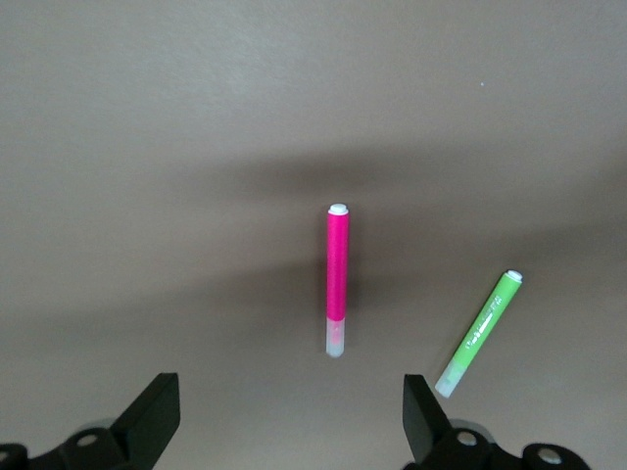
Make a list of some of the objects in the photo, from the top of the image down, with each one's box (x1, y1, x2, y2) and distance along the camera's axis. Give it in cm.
- pink marker: [326, 204, 349, 357], 28.9 cm
- green marker: [435, 270, 522, 398], 32.0 cm

